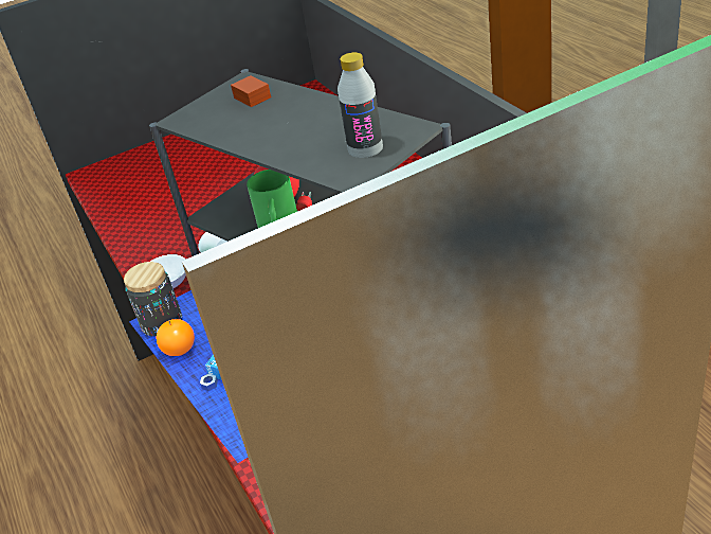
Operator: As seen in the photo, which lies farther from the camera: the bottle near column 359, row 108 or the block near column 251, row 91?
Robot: block
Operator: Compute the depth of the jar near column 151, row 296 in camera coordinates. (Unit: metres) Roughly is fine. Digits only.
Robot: 1.5
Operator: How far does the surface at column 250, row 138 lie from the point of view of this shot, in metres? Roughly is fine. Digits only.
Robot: 1.3
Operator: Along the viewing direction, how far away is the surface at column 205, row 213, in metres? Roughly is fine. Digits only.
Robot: 1.5
